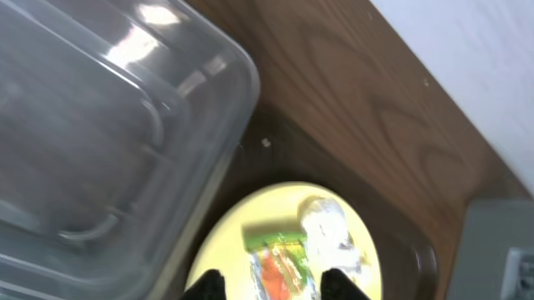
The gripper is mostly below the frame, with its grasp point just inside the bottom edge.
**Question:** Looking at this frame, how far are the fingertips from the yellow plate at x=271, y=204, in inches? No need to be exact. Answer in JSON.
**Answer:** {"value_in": 7}

